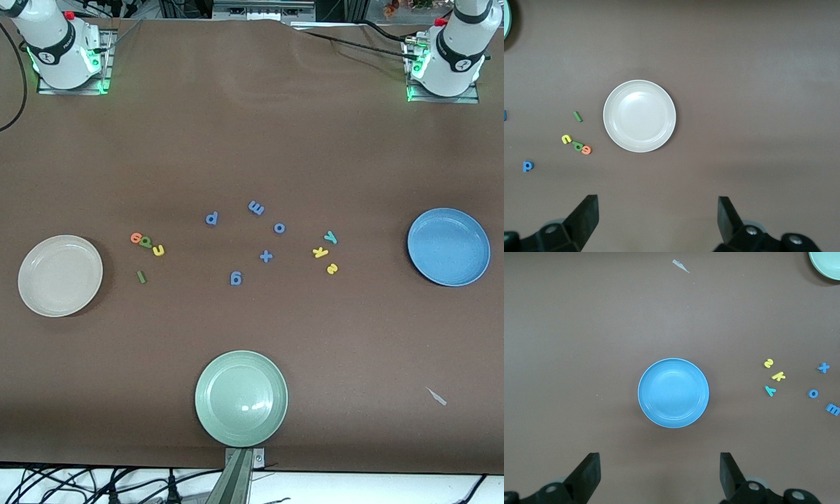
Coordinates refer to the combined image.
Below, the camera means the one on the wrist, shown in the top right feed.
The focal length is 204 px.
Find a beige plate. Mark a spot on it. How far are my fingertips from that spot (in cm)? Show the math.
Where the fingertips would meet: pixel (659, 200), depth ≈ 16.4 cm
Beige plate: pixel (639, 116), depth ≈ 57.3 cm
Ahead = object depth - fingertip depth = 57.3 - 16.4 = 40.9 cm
Right of the fingertips ≈ -8.5 cm
Down from the fingertips ≈ -8.9 cm
Total distance = √(ahead² + right² + down²) = √(40.9² + (-8.5)² + (-8.9)²) = 42.7 cm
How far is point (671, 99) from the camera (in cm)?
54.3
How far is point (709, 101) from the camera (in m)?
0.57
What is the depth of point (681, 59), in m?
0.55
